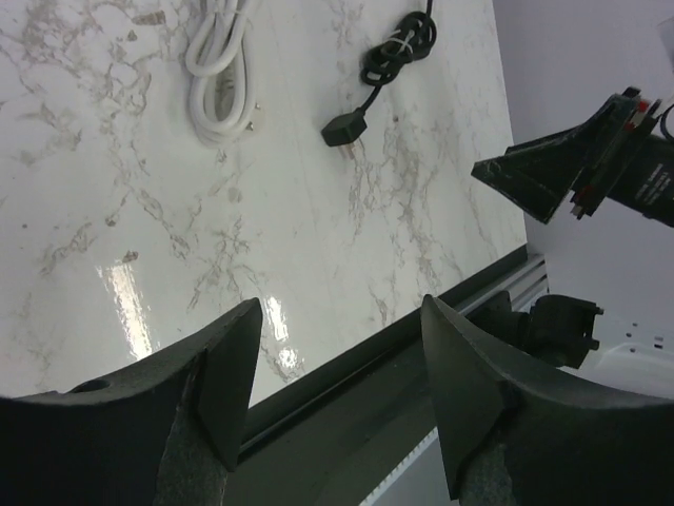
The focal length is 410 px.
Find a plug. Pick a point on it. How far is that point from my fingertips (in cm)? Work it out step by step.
Where the fingertips would meet: at (338, 306), depth ≈ 14.9 cm
Plug: at (344, 129), depth ≈ 37.8 cm
Ahead = object depth - fingertip depth = 37.8 - 14.9 = 22.9 cm
Right of the fingertips ≈ 0.3 cm
Down from the fingertips ≈ -13.3 cm
Distance = sqrt(ahead^2 + right^2 + down^2) = sqrt(22.9^2 + 0.3^2 + (-13.3)^2) = 26.5 cm
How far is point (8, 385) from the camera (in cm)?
22.3
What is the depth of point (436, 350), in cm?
12.3
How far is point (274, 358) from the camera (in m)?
0.350
